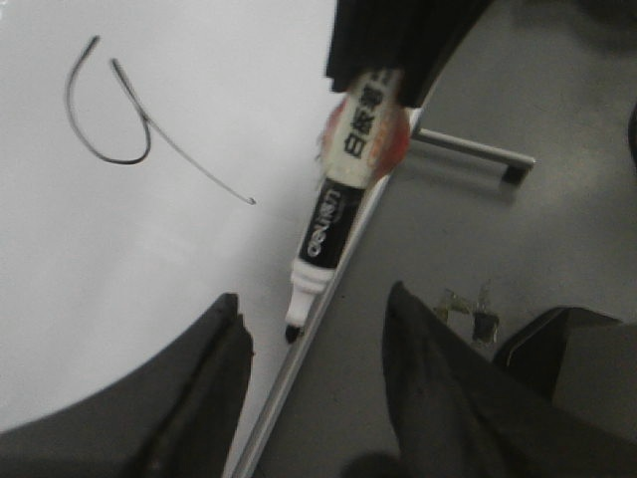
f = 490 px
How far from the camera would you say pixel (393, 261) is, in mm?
1272 millimetres
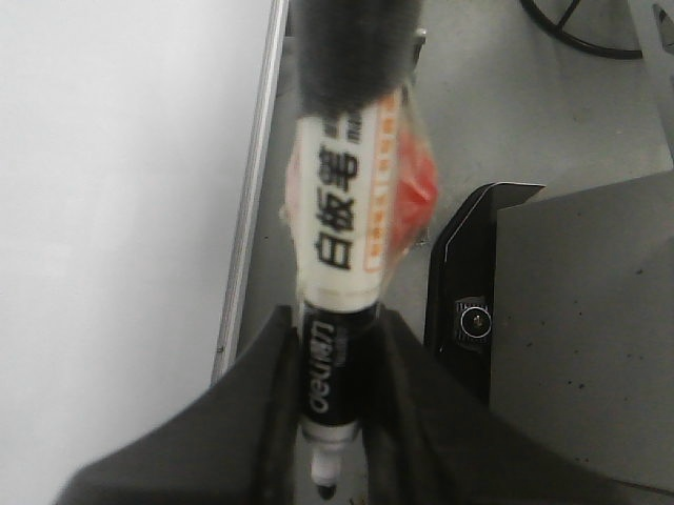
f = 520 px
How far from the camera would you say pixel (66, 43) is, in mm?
276 millimetres
